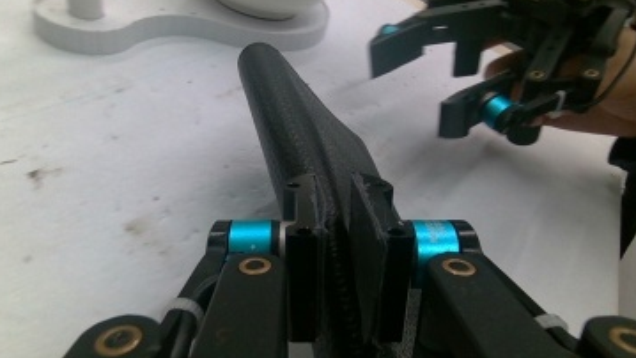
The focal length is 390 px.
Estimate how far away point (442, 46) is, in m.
0.42
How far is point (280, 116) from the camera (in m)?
0.13
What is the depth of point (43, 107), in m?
0.20
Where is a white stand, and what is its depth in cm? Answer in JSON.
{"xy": [91, 22], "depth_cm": 23.7}
